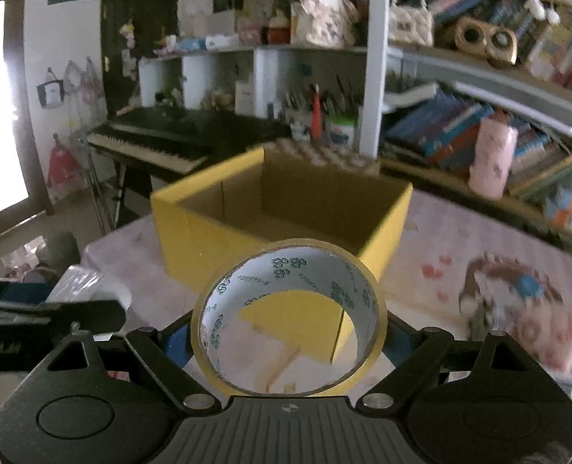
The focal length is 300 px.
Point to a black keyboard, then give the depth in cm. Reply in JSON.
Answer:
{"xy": [164, 141], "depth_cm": 86.4}

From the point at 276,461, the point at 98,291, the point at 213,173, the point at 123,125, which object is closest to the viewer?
the point at 276,461

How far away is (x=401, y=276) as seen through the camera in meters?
0.390

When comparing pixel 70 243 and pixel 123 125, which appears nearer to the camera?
pixel 123 125

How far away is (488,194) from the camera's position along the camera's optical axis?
54.7 cm

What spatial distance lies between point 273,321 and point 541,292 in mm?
387

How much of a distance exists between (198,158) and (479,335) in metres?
0.692

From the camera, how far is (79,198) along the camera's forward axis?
86.61 inches

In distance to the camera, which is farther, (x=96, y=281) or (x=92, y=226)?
(x=92, y=226)

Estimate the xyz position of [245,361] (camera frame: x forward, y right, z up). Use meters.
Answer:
(0.275, -0.039, -0.126)

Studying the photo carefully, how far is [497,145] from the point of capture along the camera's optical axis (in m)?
0.493

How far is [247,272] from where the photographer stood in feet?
0.451

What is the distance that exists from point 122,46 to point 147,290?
2.146 m

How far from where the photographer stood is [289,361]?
276mm

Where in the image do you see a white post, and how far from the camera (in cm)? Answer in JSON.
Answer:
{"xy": [374, 60], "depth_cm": 57.6}

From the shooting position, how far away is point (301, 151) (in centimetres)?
68.0

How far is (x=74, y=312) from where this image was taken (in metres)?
0.103

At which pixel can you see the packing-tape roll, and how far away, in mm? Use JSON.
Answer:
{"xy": [289, 320], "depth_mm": 274}

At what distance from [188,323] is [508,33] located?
0.713 metres

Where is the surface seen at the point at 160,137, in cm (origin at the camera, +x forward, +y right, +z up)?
(89.5, -40.4, 30.9)

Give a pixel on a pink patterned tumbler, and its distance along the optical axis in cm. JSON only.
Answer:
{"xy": [492, 161], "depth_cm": 51.2}

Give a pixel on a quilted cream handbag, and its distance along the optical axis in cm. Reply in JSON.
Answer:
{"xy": [411, 21], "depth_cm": 49.9}
